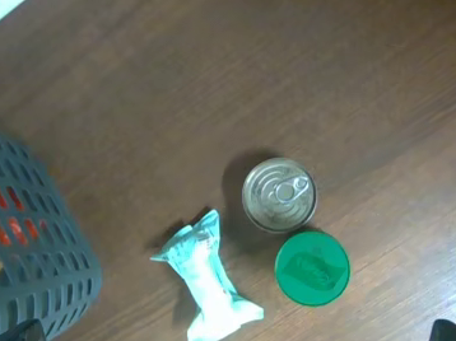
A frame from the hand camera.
Pulling the green-lidded jar toward the side edge of the photo it's farthest from: right or left?
Answer: left
Suppose a fan blew on the green-lidded jar from the side that faces away from the centre of the picture. Which way would it get pushed, left or right?
Answer: left
